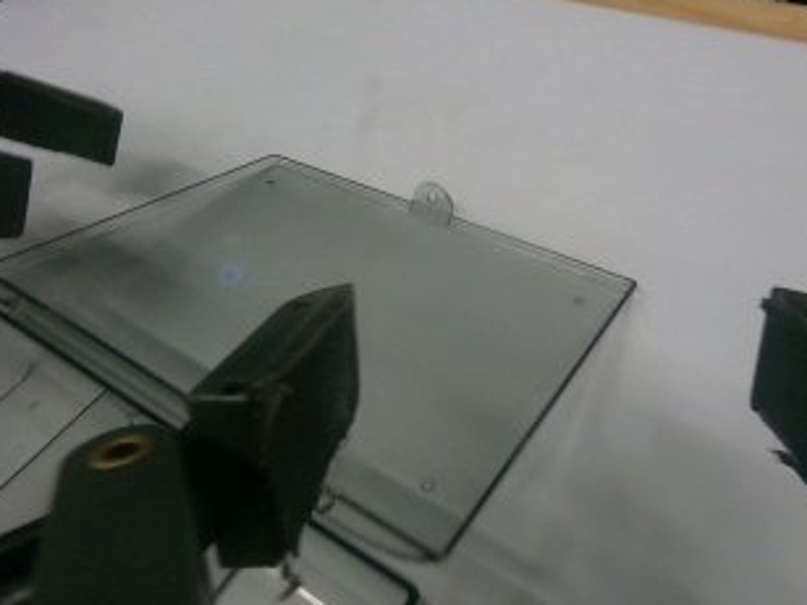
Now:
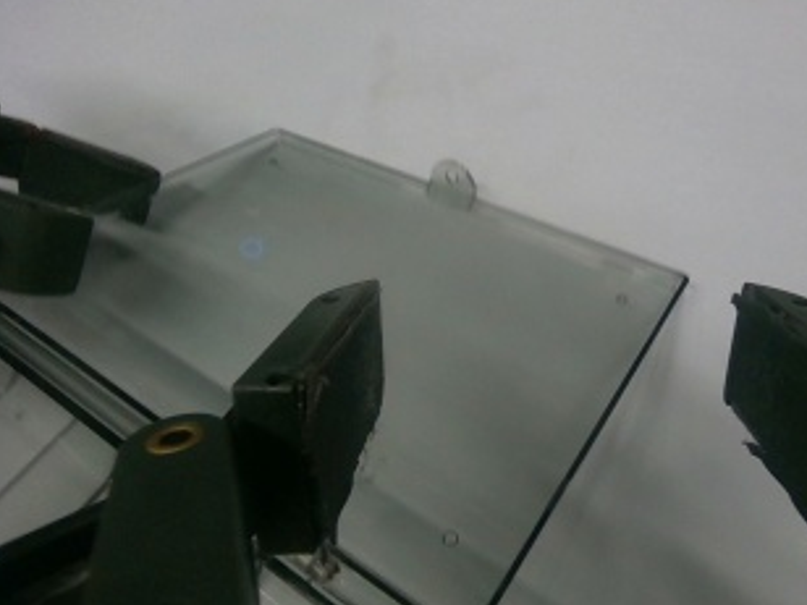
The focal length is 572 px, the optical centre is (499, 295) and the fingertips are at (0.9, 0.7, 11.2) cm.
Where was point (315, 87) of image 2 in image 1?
[310, 118]
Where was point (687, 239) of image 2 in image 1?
[647, 255]
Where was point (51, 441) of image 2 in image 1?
[63, 428]
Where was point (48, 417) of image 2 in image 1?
[63, 403]
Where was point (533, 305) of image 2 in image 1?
[501, 306]
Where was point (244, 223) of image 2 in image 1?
[243, 238]
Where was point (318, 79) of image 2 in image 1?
[312, 111]
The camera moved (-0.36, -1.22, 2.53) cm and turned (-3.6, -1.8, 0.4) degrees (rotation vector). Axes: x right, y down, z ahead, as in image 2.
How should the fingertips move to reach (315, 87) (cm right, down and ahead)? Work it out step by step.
Same point in image 1: (310, 118)
Lens distortion: small, but there's too little parallax to triangulate reliably
Depth ~ 26.8 cm
Right of the camera = (x - centre x) * depth / focal length = (315 - 499) * 26.8 / 572 = -8.6 cm
Down from the camera = (y - centre y) * depth / focal length = (87 - 295) * 26.8 / 572 = -9.7 cm
From the fingertips = (right, down, depth) - fingertips = (-8.6, -9.7, 26.8) - (0.9, 0.7, 11.2) = (-9.5, -10.4, 15.6) cm
Would the fingertips close on that exact spot? no
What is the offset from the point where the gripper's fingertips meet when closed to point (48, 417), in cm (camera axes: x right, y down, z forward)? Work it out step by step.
Same point in image 1: (63, 403)
Lens distortion: small
Corrected for the turn = (63, 403) rotated by (3.6, 1.8, -0.4) degrees = (95, 367)
Parallax in y = 367 - 417 = -50 px
Pixels from centre = 367 - 295 = 72 px
Depth = (focal length * move down - pixels from centre * move ahead) / parallax = (572 * (-1.22) - 72 * 2.53) / (-50) = (-697.84 - 182.16) / (-50) = -880 / (-50) = 17.6 cm
Right of the camera = (x - centre x) * depth / focal length = (48 - 499) * 17.6 / 572 = -13.9 cm
Down from the camera = (y - centre y) * depth / focal length = (417 - 295) * 17.6 / 572 = 3.8 cm
From the fingertips = (right, down, depth) - fingertips = (-13.9, 3.8, 17.6) - (0.9, 0.7, 11.2) = (-14.8, 3.1, 6.4) cm
Would the fingertips close on that exact spot? no
